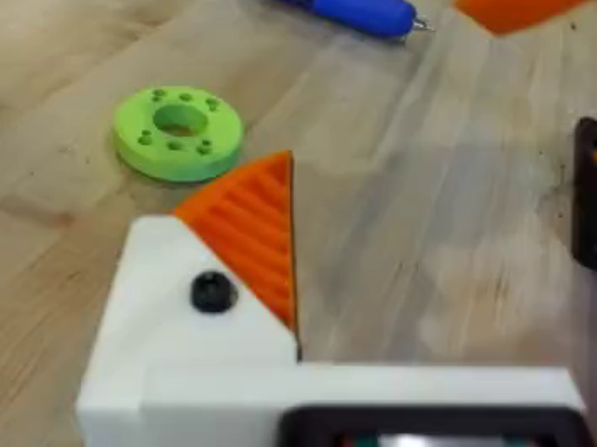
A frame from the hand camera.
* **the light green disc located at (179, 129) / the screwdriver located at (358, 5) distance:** 26.2 cm
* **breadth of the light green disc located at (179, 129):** 8.4 cm
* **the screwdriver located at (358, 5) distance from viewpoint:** 61.4 cm
